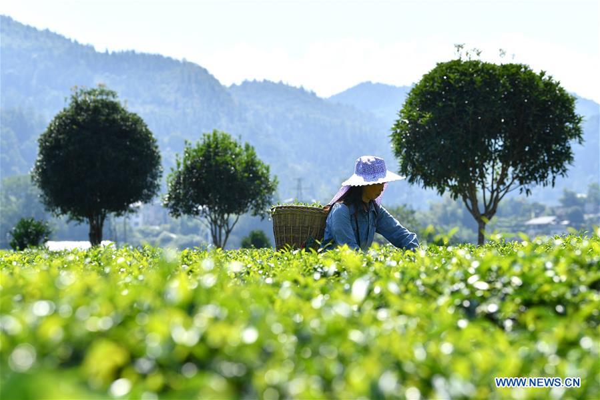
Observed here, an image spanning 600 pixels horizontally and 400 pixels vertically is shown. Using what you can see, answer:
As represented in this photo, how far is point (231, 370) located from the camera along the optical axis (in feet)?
7.70

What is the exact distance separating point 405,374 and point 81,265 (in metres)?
4.08

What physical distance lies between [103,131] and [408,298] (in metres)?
29.1

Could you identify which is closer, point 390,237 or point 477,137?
point 390,237

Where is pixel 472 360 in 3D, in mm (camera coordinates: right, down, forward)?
(677, 630, 2562)

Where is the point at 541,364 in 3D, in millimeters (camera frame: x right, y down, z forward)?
(1034, 702, 2789)

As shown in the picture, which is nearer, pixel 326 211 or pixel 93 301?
pixel 93 301

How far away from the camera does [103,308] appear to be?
2.59 metres

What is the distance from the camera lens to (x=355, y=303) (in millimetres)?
3453

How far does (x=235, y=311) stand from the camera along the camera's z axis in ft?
9.34

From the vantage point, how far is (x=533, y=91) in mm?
22375

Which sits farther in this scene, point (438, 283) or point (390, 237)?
point (390, 237)

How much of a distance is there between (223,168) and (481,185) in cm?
1232

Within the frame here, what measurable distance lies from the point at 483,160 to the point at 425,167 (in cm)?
210

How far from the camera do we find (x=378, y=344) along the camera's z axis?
103 inches

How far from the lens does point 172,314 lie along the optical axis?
2545 millimetres

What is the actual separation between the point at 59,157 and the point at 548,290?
29728 millimetres

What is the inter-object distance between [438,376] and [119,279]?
2465 millimetres

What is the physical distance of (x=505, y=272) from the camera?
13.3 ft

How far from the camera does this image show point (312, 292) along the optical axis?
12.4 feet

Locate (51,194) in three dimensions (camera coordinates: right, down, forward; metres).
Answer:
(-11.93, -0.26, 31.23)

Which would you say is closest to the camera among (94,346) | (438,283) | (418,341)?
(94,346)

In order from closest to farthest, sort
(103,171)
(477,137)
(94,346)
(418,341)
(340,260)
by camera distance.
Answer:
(94,346) → (418,341) → (340,260) → (477,137) → (103,171)
